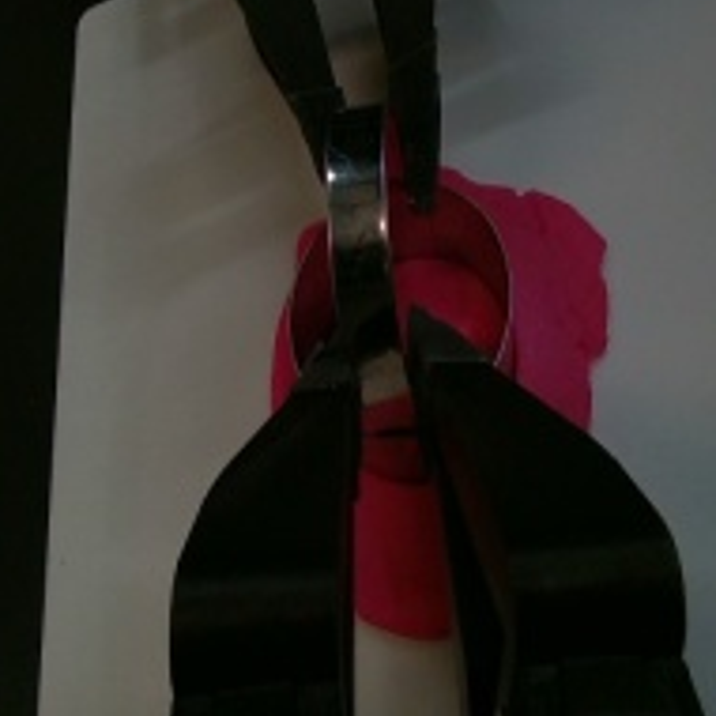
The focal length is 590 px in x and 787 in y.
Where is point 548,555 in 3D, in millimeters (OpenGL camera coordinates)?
(24, -18, -74)

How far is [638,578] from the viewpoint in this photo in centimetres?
7.2

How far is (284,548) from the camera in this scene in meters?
0.077

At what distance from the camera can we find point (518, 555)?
74 mm

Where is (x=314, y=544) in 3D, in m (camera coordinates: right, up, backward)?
(-0.006, -0.018, -0.078)

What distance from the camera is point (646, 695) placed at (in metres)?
0.070

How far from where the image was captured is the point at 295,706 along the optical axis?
0.232ft

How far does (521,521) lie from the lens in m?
0.079

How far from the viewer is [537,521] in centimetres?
7.9

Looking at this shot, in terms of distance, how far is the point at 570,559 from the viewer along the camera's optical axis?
0.240ft

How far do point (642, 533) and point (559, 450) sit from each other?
2.0cm

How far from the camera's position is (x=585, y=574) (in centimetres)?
7.2

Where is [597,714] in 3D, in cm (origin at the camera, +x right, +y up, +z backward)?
(2.7, -3.1, -6.9)
